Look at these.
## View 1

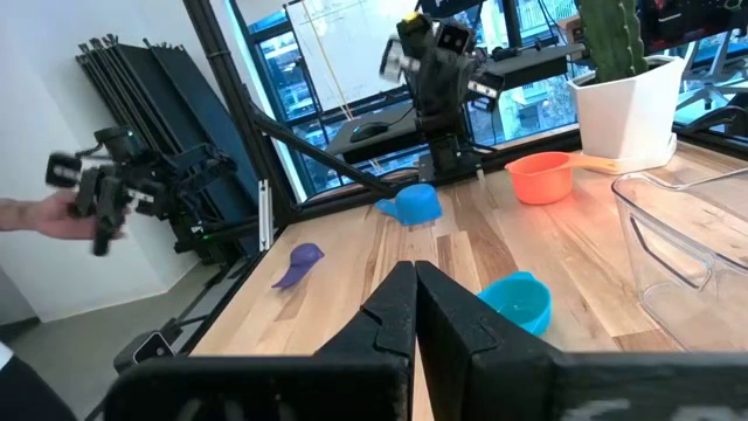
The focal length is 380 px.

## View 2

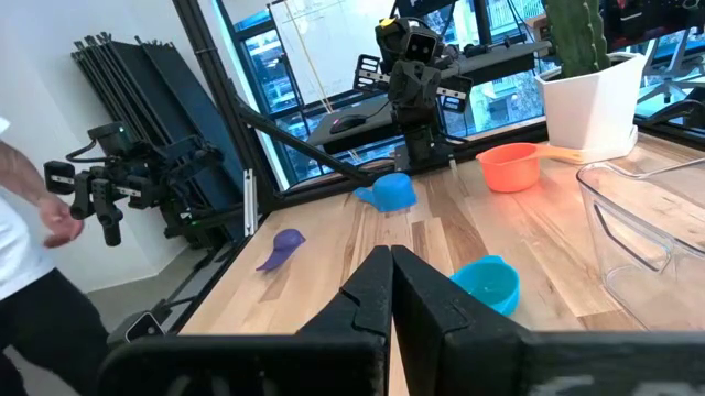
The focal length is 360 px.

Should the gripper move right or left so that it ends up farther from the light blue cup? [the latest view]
Left
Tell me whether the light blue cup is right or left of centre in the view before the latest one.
Right
